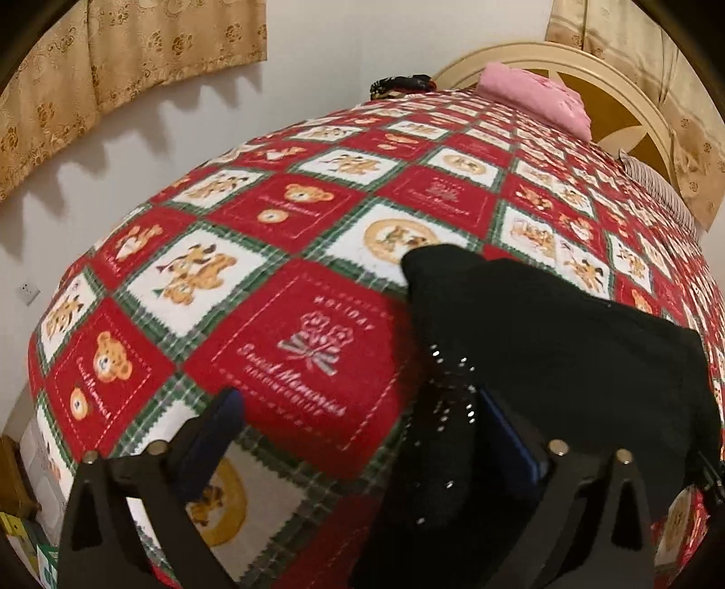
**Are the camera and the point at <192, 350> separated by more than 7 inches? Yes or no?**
No

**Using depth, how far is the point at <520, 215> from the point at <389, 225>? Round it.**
5 inches

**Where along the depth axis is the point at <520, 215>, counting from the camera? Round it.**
8 inches

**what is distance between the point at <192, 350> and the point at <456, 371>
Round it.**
5 inches

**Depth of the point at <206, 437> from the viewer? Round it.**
3 inches

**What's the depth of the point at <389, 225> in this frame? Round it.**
7 inches

